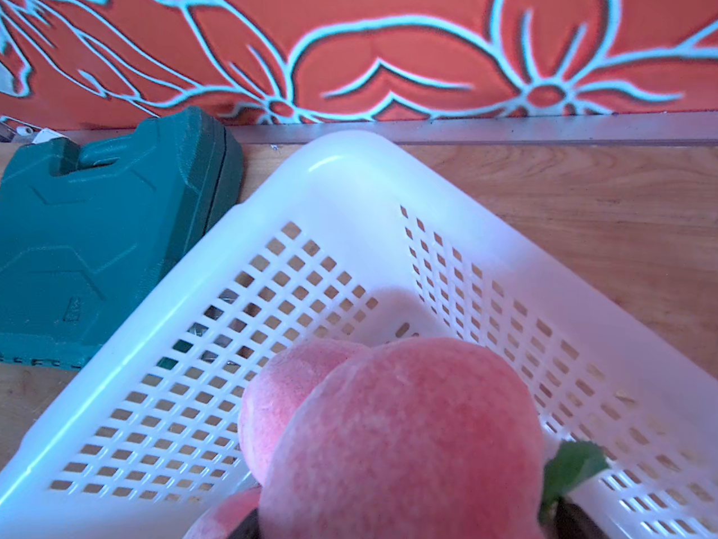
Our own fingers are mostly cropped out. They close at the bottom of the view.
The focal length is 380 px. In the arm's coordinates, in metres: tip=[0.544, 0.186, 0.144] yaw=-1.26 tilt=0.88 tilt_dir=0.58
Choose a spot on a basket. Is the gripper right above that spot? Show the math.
Basket: at (357, 252)
Where the gripper would land: (418, 527)
Gap right in the image: about -0.053 m
Gap up in the image: about 0.113 m
Image right, in the arm's axes = (cos(yaw), sin(yaw)) = (cos(-1.26), sin(-1.26)) = (0.306, -0.952)
Image up, in the arm's axes = (-sin(yaw), cos(yaw)) = (0.952, 0.306)
Move = gap right * image right + gap up * image up = -0.053 * (0.306, -0.952) + 0.113 * (0.952, 0.306) = (0.091, 0.085) m
New position = tip + move = (0.544, 0.186) + (0.091, 0.085) = (0.635, 0.271) m
Length of the move = sqrt(0.091^2 + 0.085^2) = 0.125 m
Lined up (within 0.02 m)? 0.125 >= 0.02, so no
